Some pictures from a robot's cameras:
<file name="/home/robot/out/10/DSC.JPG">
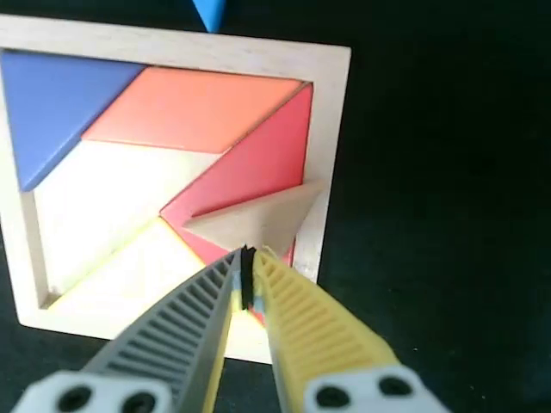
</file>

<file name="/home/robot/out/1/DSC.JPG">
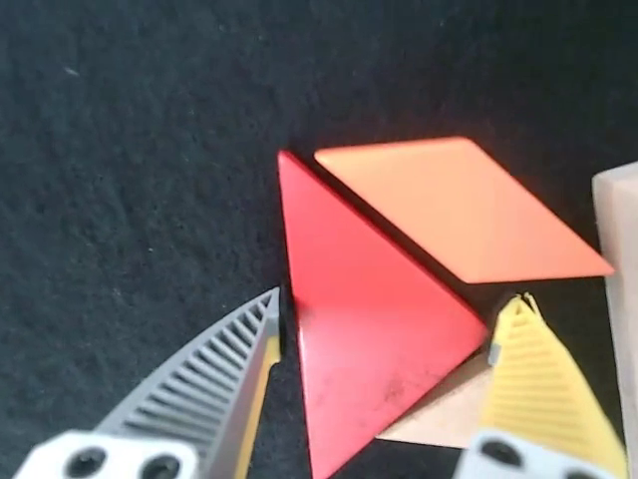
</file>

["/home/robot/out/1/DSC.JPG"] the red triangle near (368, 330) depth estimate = 4 inches.
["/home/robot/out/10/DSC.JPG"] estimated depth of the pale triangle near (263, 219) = 5 inches.
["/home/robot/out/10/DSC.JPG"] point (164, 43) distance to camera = 5 inches.
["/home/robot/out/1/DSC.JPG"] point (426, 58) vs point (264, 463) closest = Point (426, 58).
